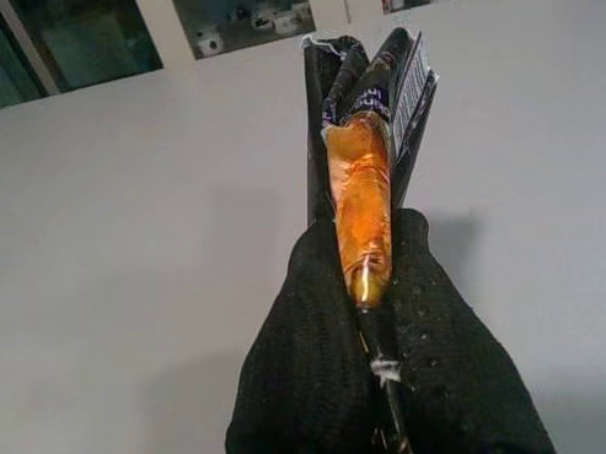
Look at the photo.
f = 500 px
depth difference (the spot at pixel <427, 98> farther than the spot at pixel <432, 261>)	39 millimetres.
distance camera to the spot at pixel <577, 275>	163 millimetres.
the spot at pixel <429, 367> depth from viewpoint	61 millimetres.
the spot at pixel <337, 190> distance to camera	82 millimetres.
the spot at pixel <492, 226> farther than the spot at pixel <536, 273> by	26 millimetres.
